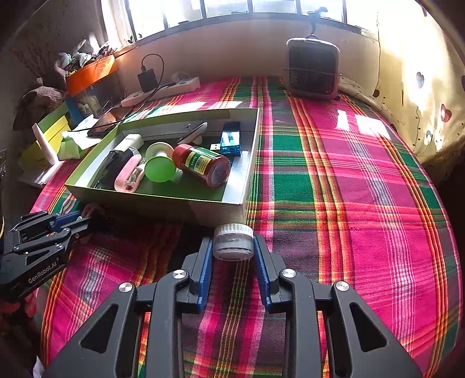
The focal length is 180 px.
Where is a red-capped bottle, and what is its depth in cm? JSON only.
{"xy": [212, 167], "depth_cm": 14.7}
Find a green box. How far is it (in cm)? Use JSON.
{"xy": [173, 206], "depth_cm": 12.9}
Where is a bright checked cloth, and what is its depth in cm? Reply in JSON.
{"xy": [343, 200], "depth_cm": 14.5}
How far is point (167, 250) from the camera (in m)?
0.135
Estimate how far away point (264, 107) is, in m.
0.285
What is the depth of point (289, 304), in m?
0.064
